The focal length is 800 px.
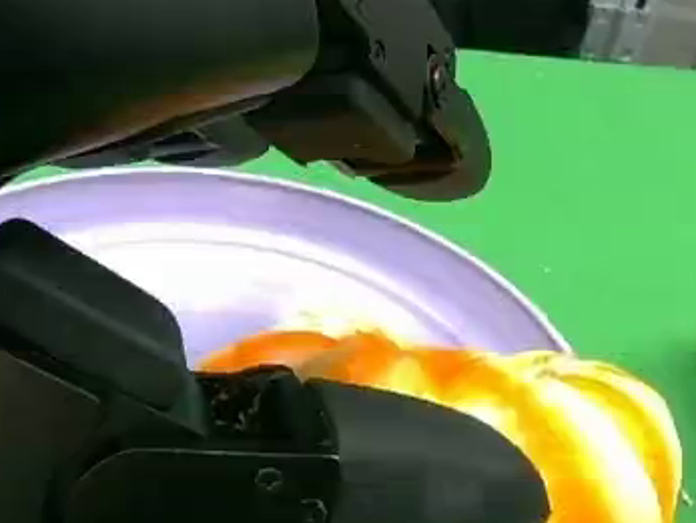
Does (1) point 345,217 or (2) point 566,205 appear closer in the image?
(1) point 345,217

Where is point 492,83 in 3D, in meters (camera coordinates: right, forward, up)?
(0.083, 0.462, 0.103)

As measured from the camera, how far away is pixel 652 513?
5.43 inches

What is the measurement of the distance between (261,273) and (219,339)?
0.035 meters

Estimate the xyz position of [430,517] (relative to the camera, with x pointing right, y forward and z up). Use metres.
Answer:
(0.010, 0.098, -0.032)

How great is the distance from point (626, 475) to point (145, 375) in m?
0.088

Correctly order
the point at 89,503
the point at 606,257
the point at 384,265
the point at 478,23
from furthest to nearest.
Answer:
the point at 478,23
the point at 606,257
the point at 384,265
the point at 89,503

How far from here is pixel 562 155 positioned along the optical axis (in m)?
0.388

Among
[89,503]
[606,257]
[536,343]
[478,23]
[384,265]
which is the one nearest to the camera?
[89,503]

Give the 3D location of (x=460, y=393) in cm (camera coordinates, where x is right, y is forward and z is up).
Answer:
(2.0, 14.2, -2.4)

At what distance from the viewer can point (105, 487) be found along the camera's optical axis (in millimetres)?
83

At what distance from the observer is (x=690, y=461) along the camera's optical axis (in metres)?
0.222

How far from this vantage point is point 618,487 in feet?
0.439

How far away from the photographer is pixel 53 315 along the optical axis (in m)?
0.085

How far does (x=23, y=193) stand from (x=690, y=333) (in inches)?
8.91

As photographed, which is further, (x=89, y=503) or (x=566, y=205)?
(x=566, y=205)

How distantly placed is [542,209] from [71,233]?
192 mm

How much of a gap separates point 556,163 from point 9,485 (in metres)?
0.333

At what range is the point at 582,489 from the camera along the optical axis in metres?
0.132

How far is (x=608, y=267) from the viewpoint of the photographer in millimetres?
305

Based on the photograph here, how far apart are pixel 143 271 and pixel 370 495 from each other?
17.2 centimetres

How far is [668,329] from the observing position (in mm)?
275

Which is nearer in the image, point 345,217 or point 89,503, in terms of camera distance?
point 89,503
